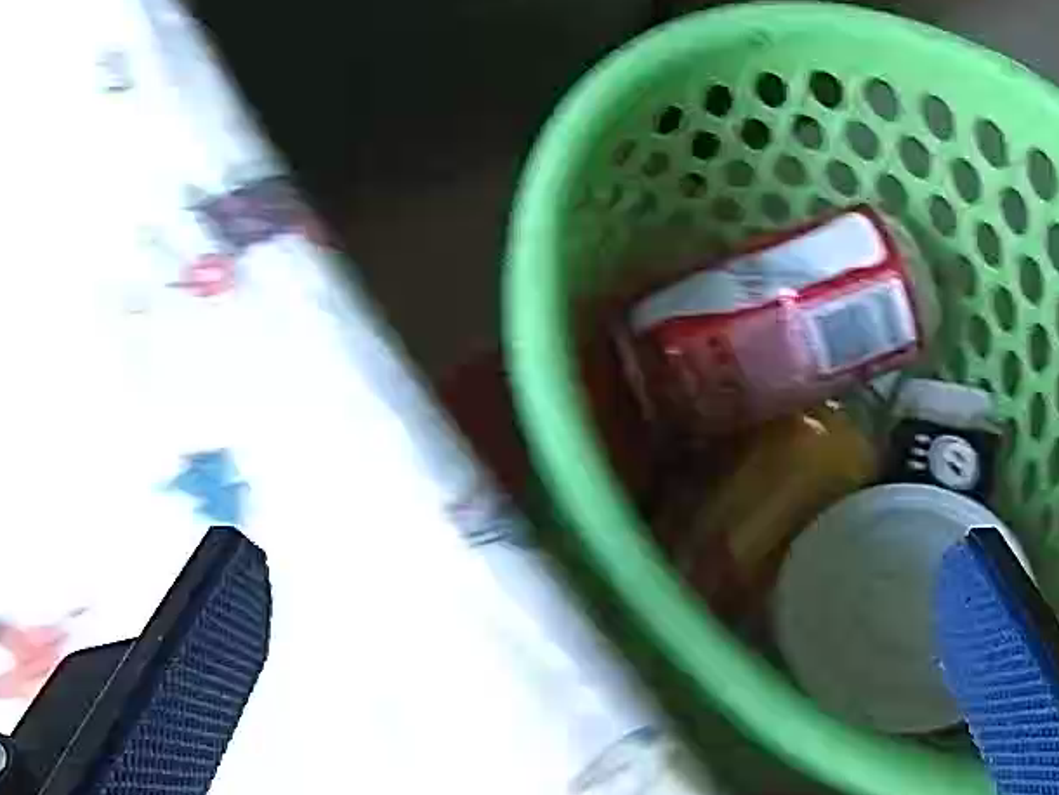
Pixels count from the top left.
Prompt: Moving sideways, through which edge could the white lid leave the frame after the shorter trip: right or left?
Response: right

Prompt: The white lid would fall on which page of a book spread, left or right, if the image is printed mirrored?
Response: left

